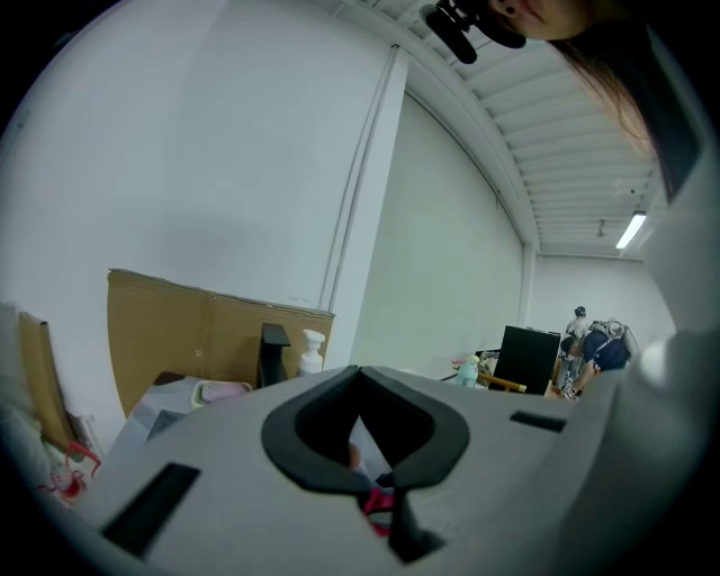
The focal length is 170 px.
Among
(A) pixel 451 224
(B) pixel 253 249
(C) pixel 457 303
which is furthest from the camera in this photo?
(C) pixel 457 303

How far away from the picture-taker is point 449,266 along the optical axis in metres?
1.11

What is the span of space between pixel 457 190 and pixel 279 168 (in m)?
1.33

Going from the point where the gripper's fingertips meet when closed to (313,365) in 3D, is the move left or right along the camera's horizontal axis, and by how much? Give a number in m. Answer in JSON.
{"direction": "left", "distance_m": 0.099}

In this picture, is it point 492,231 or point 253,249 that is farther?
point 492,231

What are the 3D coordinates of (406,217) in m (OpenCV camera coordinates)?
(0.260, -0.368, 0.863)

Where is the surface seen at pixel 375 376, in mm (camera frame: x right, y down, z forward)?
(9, 53, 91)

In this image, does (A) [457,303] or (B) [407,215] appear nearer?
(B) [407,215]

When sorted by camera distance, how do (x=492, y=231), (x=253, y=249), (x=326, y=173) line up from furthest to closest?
(x=492, y=231) → (x=326, y=173) → (x=253, y=249)

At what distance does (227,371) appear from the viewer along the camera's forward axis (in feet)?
1.06

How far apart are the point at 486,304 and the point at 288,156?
6.832 feet

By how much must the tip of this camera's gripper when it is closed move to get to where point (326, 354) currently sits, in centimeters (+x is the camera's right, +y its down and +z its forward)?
(-10.0, 14.8, 35.4)

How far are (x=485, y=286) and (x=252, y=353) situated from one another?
6.490ft

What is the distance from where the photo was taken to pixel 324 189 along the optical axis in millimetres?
456

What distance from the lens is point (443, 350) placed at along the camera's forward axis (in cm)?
119.0

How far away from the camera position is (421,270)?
3.130ft

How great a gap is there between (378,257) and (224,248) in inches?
24.08

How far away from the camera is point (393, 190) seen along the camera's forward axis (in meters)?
0.81

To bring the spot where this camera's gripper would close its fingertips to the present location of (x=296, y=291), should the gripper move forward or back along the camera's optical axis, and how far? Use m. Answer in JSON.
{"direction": "forward", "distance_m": 0.329}

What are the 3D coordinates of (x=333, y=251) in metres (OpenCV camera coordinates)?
(-0.072, -0.098, 0.476)

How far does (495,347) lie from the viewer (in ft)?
6.68

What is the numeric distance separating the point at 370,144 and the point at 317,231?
0.38 metres

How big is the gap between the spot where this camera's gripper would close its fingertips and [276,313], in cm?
34.3

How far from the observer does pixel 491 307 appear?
5.559 ft

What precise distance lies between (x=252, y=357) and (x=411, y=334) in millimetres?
838

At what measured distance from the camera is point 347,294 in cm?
48.7
